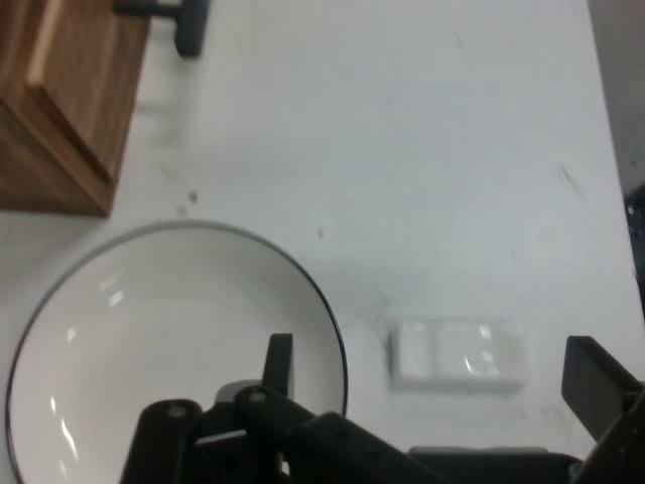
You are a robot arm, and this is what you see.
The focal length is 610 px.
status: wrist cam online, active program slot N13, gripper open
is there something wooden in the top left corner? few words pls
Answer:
Yes, brown wood there.
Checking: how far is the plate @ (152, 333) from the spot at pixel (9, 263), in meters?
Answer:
about 0.108 metres
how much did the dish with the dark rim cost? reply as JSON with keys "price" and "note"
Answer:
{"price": null, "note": "can't tell the price from a photo"}
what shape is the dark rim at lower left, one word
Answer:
Round
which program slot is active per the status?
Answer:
The active program slot is N13.
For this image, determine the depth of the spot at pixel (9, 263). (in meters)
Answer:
about 0.396 metres
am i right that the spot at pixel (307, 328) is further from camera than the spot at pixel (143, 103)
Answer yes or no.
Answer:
no
